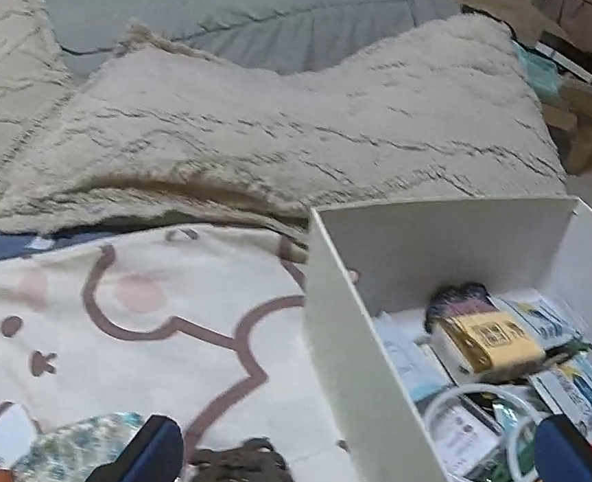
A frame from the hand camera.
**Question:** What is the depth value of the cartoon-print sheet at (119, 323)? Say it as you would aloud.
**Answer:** Thirteen inches.

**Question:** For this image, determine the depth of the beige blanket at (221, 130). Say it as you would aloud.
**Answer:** Seventeen inches.

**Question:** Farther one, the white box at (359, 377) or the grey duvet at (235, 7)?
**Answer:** The grey duvet.

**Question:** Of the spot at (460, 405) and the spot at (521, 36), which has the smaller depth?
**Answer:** The spot at (460, 405).

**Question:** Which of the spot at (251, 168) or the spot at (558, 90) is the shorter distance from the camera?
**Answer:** The spot at (251, 168).

